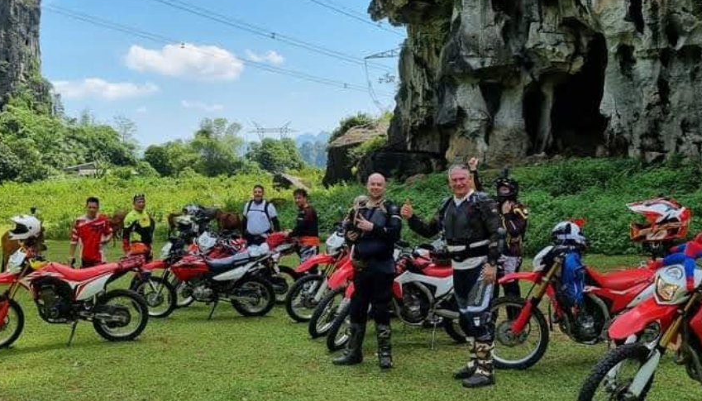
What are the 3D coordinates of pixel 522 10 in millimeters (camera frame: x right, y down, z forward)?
(5429, -6056, 20273)

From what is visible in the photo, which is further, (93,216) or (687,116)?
(687,116)

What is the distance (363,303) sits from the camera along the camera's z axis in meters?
5.18

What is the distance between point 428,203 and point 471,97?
260 inches

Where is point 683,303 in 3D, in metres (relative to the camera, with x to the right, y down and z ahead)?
(1.84, 0.56, 3.63)

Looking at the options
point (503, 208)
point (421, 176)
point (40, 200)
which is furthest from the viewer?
point (40, 200)

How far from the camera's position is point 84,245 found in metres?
7.53

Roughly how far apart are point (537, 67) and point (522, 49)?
741mm

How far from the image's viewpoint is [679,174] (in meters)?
14.5

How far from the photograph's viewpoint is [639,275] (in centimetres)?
523

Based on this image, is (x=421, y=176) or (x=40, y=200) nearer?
(x=421, y=176)

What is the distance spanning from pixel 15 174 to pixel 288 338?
42.7 m

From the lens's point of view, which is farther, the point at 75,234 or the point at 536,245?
the point at 536,245

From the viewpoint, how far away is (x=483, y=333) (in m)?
4.68

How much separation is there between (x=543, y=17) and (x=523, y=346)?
1617 cm

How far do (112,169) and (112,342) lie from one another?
50042 millimetres

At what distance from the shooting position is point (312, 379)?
484 centimetres

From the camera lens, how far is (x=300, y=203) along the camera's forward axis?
8639 mm

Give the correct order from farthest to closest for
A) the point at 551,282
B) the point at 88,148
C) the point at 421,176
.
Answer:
the point at 88,148, the point at 421,176, the point at 551,282

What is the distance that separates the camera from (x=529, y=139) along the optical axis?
22.3 m

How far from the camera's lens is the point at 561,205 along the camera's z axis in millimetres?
13743

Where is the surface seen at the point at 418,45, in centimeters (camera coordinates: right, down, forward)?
(278, -641, 2615)

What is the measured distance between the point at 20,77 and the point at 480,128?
61516mm
